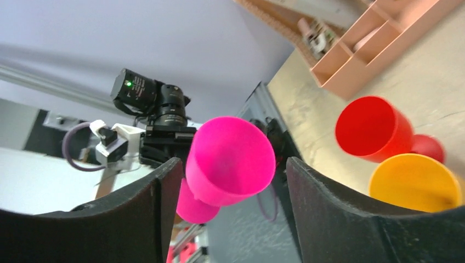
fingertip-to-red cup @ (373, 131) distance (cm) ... 29.8
